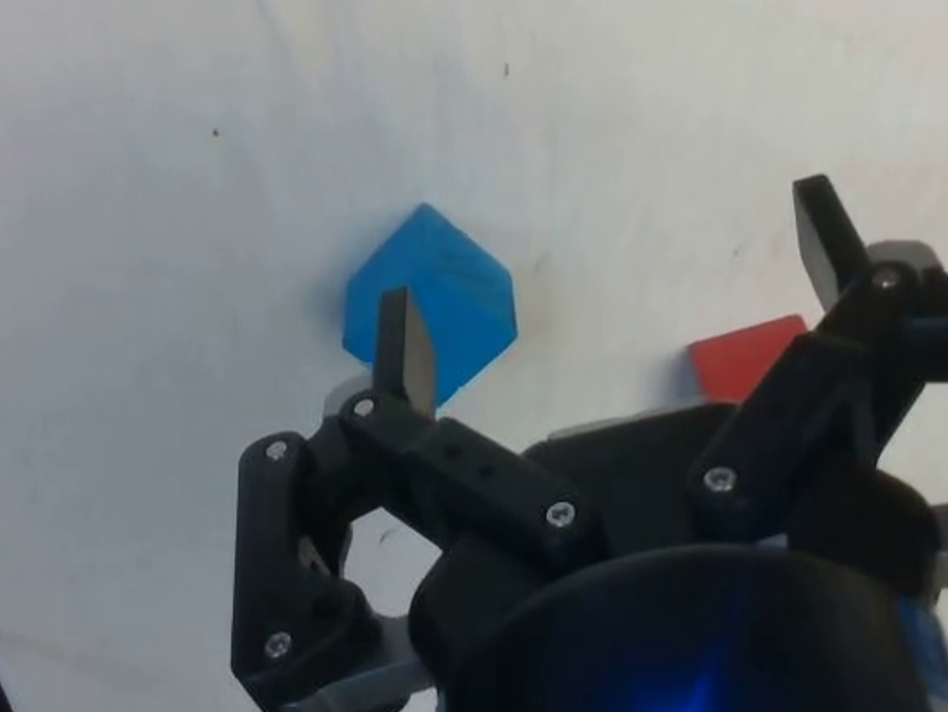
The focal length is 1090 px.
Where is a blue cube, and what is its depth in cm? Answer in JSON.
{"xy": [465, 296], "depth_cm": 40.9}
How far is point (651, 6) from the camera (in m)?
0.393
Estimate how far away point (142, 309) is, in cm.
46.8
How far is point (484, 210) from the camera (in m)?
0.441
